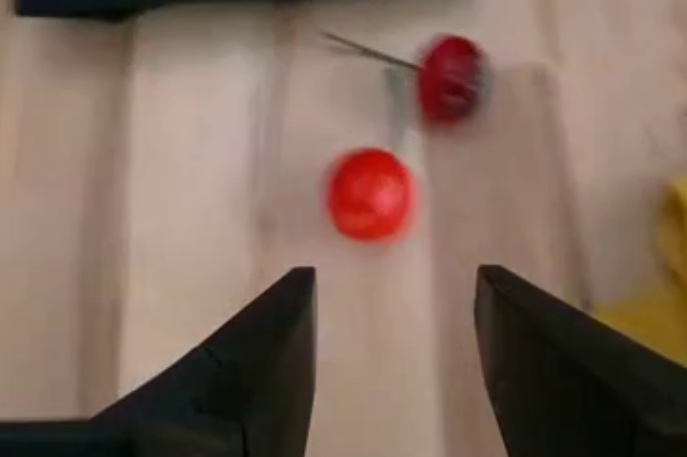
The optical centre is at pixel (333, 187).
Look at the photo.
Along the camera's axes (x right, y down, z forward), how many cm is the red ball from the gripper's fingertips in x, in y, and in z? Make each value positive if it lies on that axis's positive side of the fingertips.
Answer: -0.3, -1.6, 5.3
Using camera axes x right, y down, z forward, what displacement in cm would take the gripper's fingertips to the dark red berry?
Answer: 1.8, -4.9, 5.7
